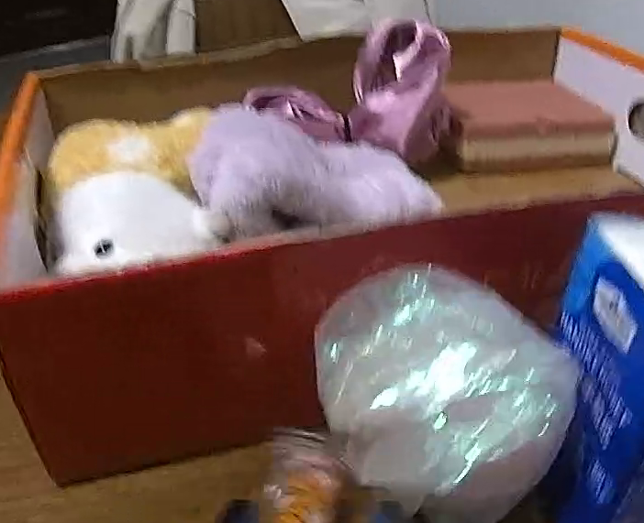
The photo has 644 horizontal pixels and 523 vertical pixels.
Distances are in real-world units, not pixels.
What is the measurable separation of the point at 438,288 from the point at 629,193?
0.07 metres

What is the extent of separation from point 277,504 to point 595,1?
4.282 ft

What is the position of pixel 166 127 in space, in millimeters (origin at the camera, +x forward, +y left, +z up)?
(285, 66, 58)

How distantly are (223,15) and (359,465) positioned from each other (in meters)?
0.98

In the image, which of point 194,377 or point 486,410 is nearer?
point 486,410

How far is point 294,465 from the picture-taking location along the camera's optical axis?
6.73 inches

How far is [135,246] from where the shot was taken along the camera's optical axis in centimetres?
22.0

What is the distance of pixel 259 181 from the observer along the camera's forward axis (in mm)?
232

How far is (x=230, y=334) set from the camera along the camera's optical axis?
17.4 cm

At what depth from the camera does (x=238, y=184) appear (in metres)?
0.23

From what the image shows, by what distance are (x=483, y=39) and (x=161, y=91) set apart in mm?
195

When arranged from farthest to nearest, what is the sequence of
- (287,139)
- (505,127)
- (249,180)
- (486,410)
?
(505,127), (287,139), (249,180), (486,410)

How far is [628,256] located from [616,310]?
13 millimetres

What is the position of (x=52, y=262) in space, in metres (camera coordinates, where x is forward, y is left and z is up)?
(0.229, 0.095, 0.001)

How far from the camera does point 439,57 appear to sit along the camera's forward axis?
327 millimetres

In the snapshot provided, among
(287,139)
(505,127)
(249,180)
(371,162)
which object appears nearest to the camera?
(249,180)

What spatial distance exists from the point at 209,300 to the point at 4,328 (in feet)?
0.17

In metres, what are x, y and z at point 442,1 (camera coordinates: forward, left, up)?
(1.802, -0.332, 0.733)

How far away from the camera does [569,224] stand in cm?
18.8

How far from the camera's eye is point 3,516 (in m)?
0.17

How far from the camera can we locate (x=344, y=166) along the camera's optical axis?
0.910 ft

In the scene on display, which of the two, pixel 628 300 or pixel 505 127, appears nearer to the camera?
pixel 628 300

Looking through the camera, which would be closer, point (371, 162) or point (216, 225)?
point (216, 225)
